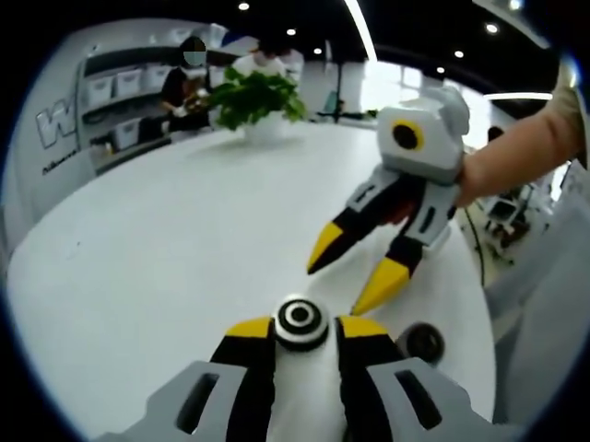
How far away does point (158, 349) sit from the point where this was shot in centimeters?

10.1 cm

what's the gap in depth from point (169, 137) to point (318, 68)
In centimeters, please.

225.6 cm

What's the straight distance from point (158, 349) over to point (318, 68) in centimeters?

557.3 cm

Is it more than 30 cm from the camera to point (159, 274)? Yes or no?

no

